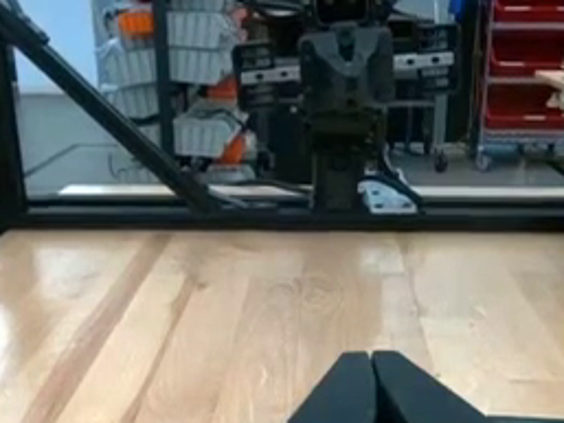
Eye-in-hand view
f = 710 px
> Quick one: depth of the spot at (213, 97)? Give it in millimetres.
2437
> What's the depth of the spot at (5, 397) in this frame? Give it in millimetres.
414
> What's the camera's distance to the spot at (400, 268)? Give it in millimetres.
597
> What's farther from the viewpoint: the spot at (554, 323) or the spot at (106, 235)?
spot at (106, 235)
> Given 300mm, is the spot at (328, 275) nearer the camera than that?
nope
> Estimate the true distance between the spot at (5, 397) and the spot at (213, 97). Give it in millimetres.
2083
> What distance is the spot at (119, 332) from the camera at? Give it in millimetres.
493
